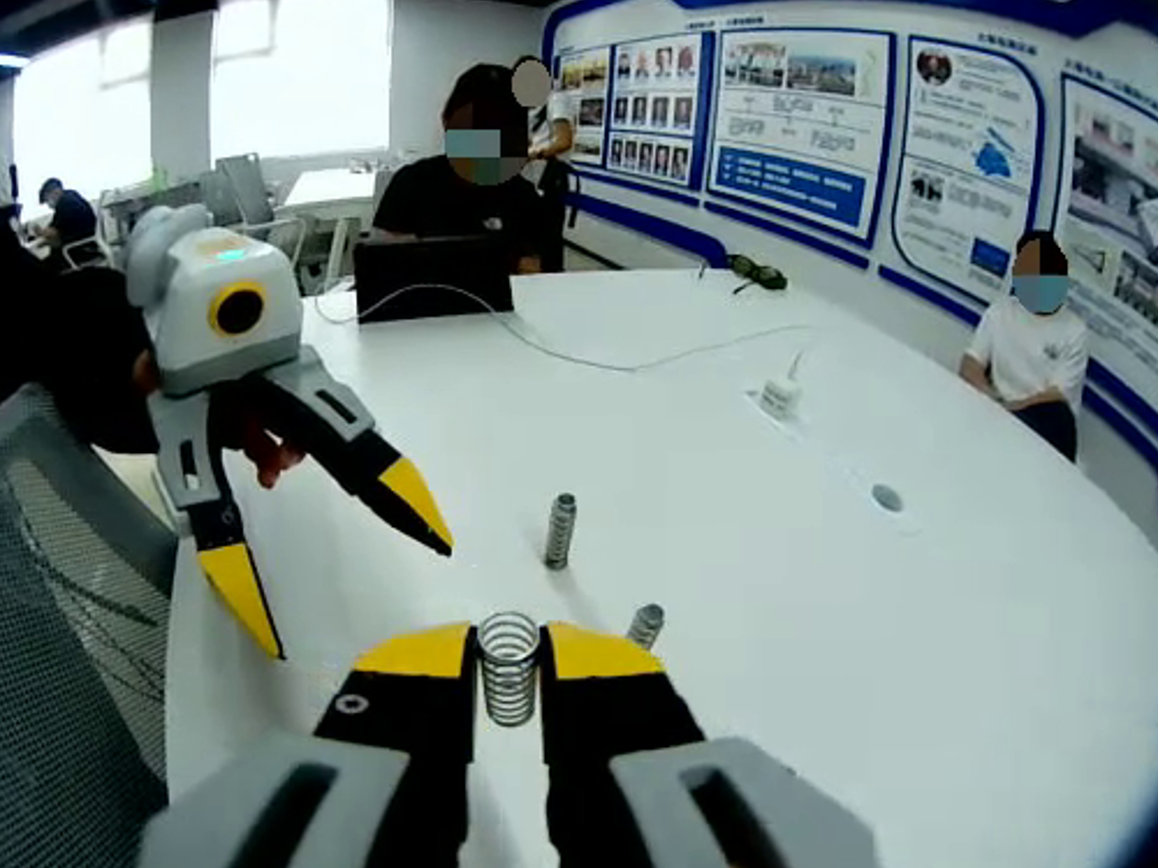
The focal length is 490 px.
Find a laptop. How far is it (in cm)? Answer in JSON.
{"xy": [392, 265], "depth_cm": 62.1}
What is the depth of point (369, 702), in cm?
6.6
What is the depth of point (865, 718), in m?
0.187
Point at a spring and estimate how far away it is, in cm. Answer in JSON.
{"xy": [506, 635], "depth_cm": 11.3}
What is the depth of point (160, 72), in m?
2.831
